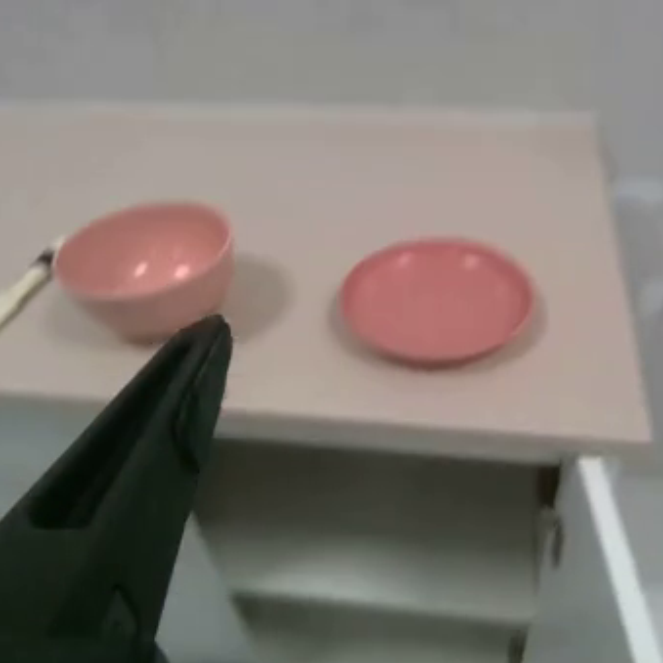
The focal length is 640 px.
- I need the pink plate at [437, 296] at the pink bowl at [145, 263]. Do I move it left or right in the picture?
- Left.
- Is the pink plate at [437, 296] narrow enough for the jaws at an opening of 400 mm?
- Yes.
